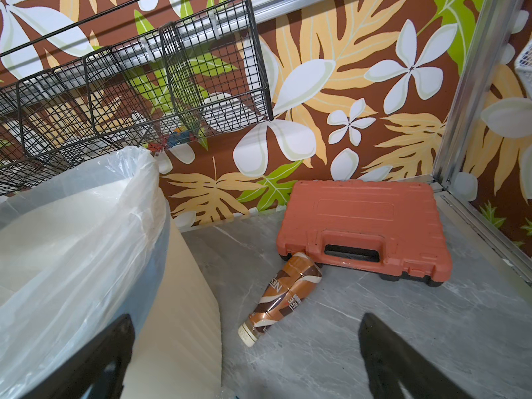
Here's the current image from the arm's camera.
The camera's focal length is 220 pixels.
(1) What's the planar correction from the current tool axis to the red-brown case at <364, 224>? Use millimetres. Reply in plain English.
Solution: To line the gripper up with the red-brown case at <364, 224> in its own frame, it should move 220 mm to the right and 133 mm down.
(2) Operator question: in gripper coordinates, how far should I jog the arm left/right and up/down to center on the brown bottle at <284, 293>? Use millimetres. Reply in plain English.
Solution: The alignment correction needed for the brown bottle at <284, 293> in gripper coordinates is 68 mm to the right and 201 mm down.
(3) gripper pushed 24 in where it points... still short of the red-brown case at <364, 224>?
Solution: No.
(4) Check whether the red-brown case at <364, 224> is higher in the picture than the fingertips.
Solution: Yes.
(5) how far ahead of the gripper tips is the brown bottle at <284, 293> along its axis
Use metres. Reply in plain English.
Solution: Moving straight along its axis, the tool tip reaches the level of the brown bottle at <284, 293> after 0.19 m.
